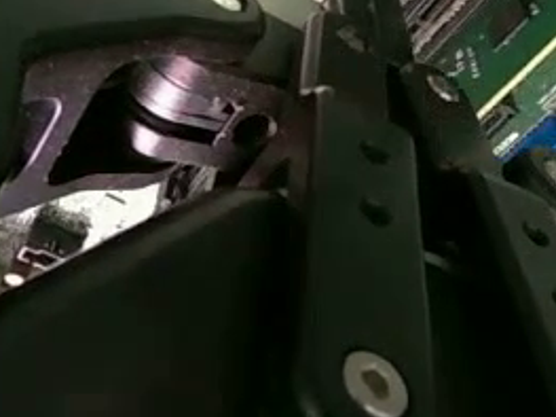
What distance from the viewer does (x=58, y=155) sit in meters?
0.104

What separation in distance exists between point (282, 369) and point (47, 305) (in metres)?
0.020

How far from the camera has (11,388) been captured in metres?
0.062

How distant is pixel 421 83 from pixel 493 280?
0.141 ft

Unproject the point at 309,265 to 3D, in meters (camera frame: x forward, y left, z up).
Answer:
(0.078, -0.003, -0.005)

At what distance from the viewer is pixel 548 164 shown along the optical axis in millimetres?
129

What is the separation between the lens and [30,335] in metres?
0.066

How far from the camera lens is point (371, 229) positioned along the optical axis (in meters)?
0.087

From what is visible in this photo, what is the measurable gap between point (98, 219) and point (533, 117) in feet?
0.385

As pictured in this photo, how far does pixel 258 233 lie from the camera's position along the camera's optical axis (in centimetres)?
8.8

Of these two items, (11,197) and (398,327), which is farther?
(11,197)

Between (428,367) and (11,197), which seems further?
(11,197)

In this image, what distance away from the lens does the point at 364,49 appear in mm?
126

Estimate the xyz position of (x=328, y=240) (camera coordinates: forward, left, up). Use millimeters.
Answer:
(83, -5, -3)

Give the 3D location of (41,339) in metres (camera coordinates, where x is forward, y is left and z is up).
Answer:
(0.066, 0.018, -0.010)

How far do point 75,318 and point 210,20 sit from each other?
0.174 ft

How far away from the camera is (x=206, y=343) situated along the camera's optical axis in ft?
0.243

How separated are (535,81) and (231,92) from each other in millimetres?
103

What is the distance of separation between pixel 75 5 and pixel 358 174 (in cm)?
3.8

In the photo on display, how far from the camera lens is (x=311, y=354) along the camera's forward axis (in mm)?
70
